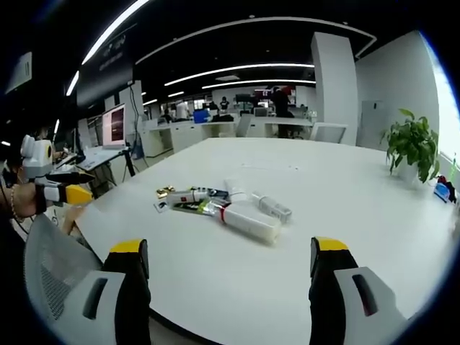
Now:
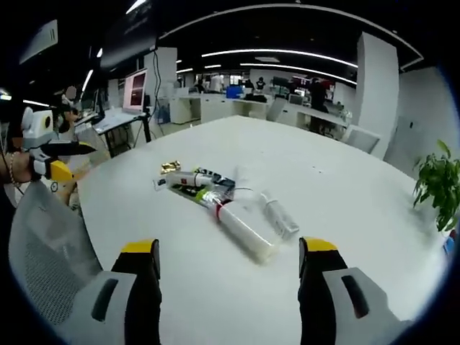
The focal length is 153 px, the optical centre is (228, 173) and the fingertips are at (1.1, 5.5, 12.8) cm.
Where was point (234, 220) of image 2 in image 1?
[238, 217]
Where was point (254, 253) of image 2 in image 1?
[262, 238]
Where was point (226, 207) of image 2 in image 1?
[228, 209]
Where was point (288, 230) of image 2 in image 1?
[283, 214]
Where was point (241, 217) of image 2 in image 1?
[243, 213]
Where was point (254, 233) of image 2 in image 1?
[258, 220]
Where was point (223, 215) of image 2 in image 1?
[227, 216]
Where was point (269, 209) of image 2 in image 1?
[262, 204]
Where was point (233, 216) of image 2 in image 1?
[237, 214]
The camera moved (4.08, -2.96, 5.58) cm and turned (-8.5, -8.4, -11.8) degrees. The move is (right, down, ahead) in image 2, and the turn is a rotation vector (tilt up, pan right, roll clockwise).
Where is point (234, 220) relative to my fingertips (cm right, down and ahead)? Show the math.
Same point in image 1: (238, 217)
Lens distortion: small
Without the rotation = (238, 217) rotated by (8.5, 8.4, 11.8) degrees = (253, 197)
Shift in y = 197 − 220 = -23 px
Pixels from centre = 197 − 173 = 24 px
Depth = (focal length × move down − pixels from centre × move ahead) ÷ shift = (153 × (-2.96) − 24 × 5.58) ÷ (-23) = (-452.88 − 133.92) ÷ (-23) = -586.8 ÷ (-23) = 25.5 cm
Right of the camera ≈ 0.9 cm
Down from the camera ≈ 8.1 cm
From the fingertips = (right, down, depth) − fingertips = (0.9, 8.1, 25.5) − (1.1, 5.5, 12.8) = (-0.2, 2.6, 12.7) cm
Between the fingers? no
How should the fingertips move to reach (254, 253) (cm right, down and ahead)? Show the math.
Same point in image 1: (262, 238)
Lens distortion: large, but it has little effect on this depth
Without the rotation = (262, 238) rotated by (8.5, 8.4, 11.8) degrees = (272, 222)
Shift in y = 222 − 253 = -31 px
Pixels from centre = 222 − 173 = 49 px
Depth = (focal length × move down − pixels from centre × move ahead) ÷ shift = (153 × (-2.96) − 49 × 5.58) ÷ (-31) = (-452.88 − 273.42) ÷ (-31) = -726.3 ÷ (-31) = 23.4 cm
Right of the camera ≈ 4.4 cm
Down from the camera ≈ 13.8 cm
From the fingertips = (right, down, depth) − fingertips = (4.4, 13.8, 23.4) − (1.1, 5.5, 12.8) = (3.3, 8.3, 10.6) cm
Between the fingers? no
